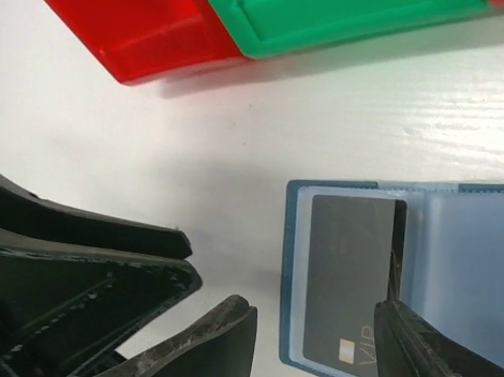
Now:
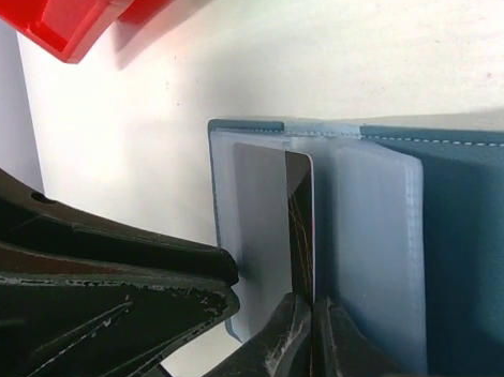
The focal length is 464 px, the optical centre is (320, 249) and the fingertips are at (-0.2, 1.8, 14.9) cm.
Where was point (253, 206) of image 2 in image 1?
[330, 241]
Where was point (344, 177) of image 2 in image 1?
[445, 216]
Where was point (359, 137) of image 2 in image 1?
[457, 191]
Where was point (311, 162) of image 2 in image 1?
[407, 207]
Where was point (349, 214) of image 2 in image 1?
[449, 243]
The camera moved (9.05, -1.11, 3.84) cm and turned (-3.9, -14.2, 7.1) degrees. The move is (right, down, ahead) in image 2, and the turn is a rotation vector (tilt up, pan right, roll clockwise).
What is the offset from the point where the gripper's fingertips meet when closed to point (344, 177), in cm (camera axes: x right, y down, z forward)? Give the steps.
Same point in image 1: (445, 216)
Lens distortion: small
With the camera's turn undone = (445, 216) rotated by (3.9, 14.2, -7.1) degrees = (574, 154)
Parallax in x = 574 - 344 = 230 px
Pixels from centre = 574 - 320 = 254 px
Depth = (focal length × move right - pixels from centre × move ahead) / parallax = (464 × 9.05 - 254 × 3.84) / 230 = (4199.2 - 975.36) / 230 = 3223.84 / 230 = 14.0 cm
Right of the camera = (x - centre x) × depth / focal length = (344 - 320) × 14.0 / 464 = 0.7 cm
Down from the camera = (y - centre y) × depth / focal length = (177 - 249) × 14.0 / 464 = -2.2 cm
Offset = (right, down, depth) - fingertips = (0.7, -2.2, 14.0) - (-0.2, 1.8, 14.9) = (0.9, -4.0, -0.9) cm
Would closing now pinch that exact spot? no
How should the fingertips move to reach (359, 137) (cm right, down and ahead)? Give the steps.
Same point in image 1: (457, 191)
Lens distortion: small
With the camera's turn undone = (457, 191) rotated by (3.9, 14.2, -7.1) degrees = (586, 124)
Parallax in x = 586 - 359 = 227 px
Pixels from centre = 586 - 320 = 266 px
Depth = (focal length × move right - pixels from centre × move ahead) / parallax = (464 × 9.05 - 266 × 3.84) / 227 = (4199.2 - 1021.44) / 227 = 3177.76 / 227 = 14.0 cm
Right of the camera = (x - centre x) × depth / focal length = (359 - 320) × 14.0 / 464 = 1.2 cm
Down from the camera = (y - centre y) × depth / focal length = (137 - 249) × 14.0 / 464 = -3.4 cm
Offset = (right, down, depth) - fingertips = (1.2, -3.4, 14.0) - (-0.2, 1.8, 14.9) = (1.4, -5.2, -0.9) cm
Would closing now pinch that exact spot? no
